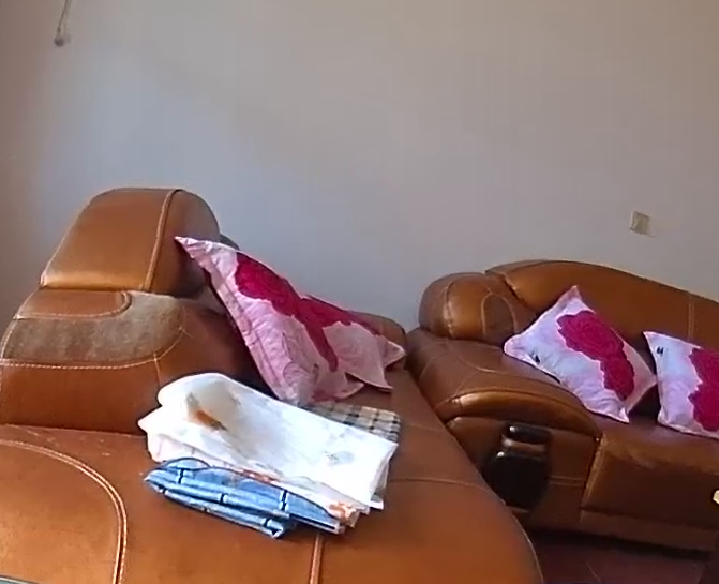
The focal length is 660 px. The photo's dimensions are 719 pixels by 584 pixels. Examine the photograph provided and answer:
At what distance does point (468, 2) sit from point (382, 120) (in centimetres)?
69.7

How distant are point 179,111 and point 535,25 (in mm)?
1584

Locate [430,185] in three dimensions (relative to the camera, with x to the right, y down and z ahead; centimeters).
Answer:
(30.3, -45.1, 276.6)

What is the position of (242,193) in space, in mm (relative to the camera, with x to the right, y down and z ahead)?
(-460, -411, 2672)

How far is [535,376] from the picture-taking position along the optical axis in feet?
6.542

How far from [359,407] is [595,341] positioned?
3.563 feet

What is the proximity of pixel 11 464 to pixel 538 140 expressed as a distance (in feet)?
8.185

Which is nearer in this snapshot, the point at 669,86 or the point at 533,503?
the point at 533,503

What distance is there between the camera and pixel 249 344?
1.510 meters

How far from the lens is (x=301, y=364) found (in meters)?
1.517

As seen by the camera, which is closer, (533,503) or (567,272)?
(533,503)

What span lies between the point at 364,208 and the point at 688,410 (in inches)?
58.71

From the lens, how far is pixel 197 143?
2626mm

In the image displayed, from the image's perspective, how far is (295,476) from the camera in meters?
0.933

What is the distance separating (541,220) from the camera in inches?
111.49

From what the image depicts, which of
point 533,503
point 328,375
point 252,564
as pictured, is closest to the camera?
point 252,564

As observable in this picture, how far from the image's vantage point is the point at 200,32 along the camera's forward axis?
2.580 m

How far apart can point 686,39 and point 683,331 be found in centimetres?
145.0

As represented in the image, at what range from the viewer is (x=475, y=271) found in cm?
282.2

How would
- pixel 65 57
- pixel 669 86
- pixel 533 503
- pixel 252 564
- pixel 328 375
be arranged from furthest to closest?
pixel 669 86 → pixel 65 57 → pixel 533 503 → pixel 328 375 → pixel 252 564

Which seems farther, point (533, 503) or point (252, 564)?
point (533, 503)

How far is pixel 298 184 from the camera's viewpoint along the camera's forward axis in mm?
2700

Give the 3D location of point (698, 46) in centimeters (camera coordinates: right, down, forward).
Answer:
(169.9, -129.9, 282.7)
